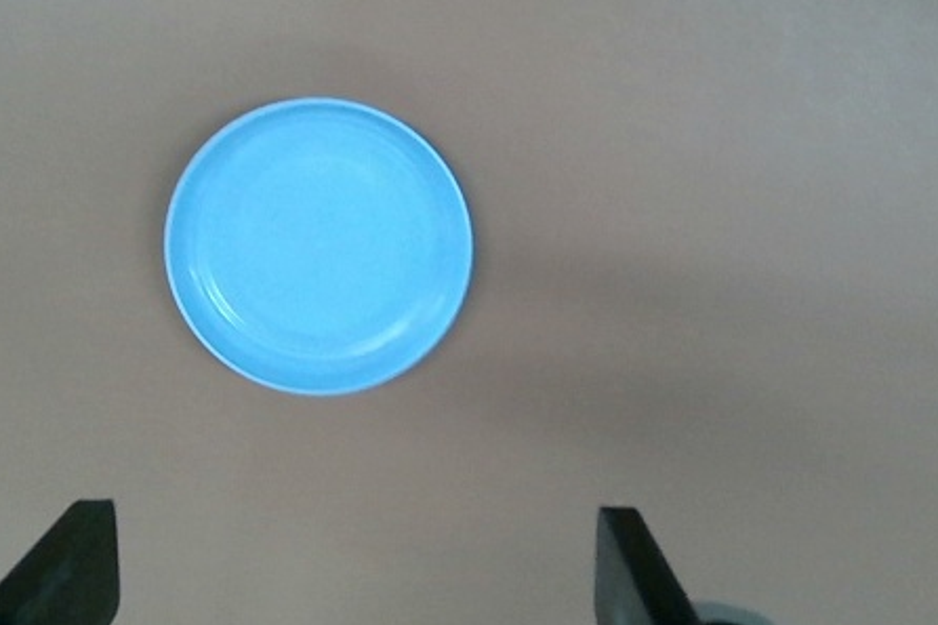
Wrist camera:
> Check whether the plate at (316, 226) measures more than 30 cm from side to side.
no
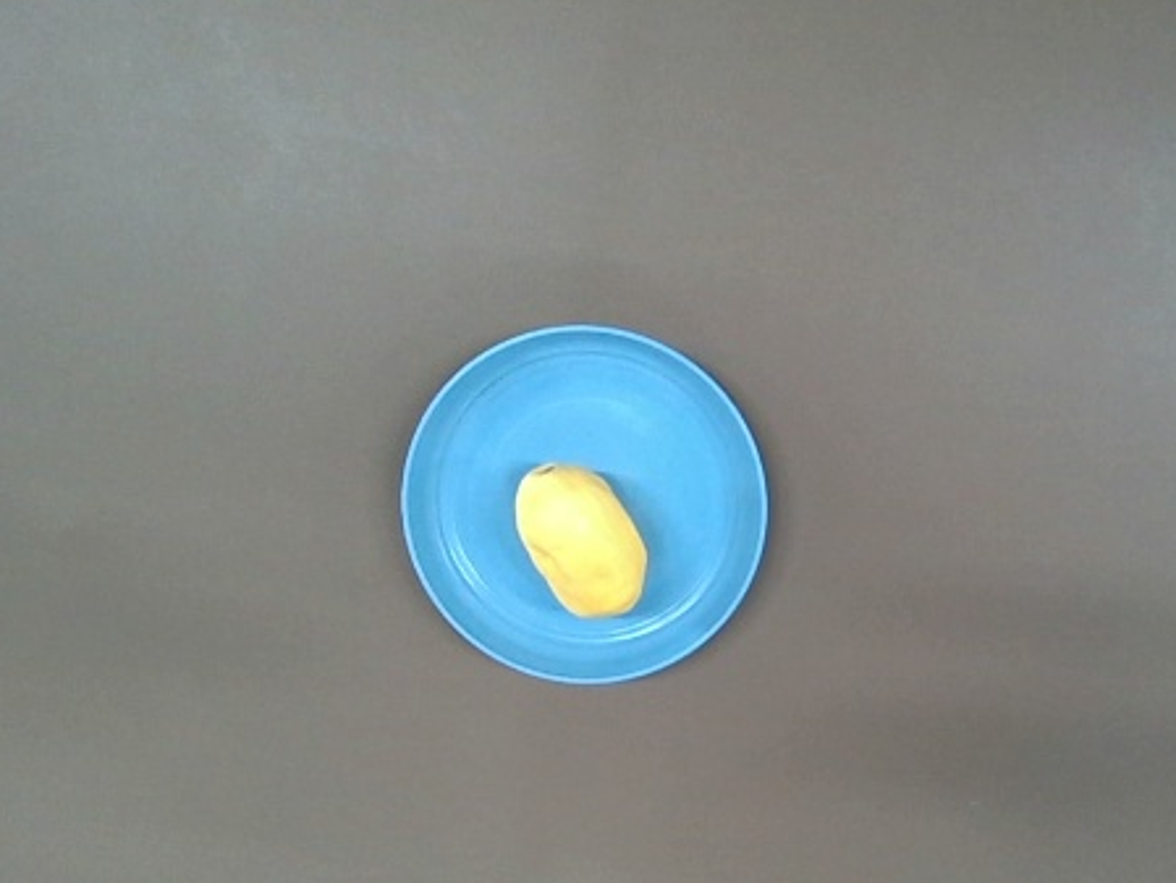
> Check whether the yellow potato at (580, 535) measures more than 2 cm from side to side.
yes
